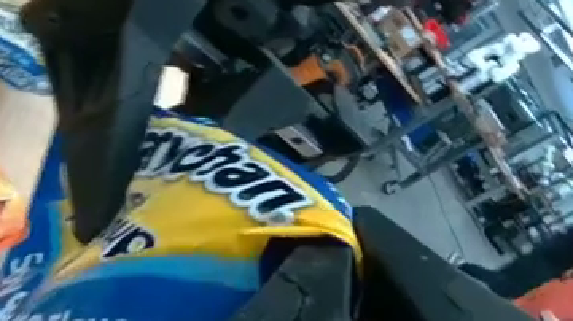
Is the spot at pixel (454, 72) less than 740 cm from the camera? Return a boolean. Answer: true
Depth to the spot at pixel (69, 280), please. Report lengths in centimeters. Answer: 10
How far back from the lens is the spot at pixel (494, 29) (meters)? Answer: 4.59
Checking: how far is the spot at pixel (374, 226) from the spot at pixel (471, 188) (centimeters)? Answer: 548
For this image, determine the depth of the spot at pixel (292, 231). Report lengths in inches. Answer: 3
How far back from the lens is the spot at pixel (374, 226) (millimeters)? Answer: 94
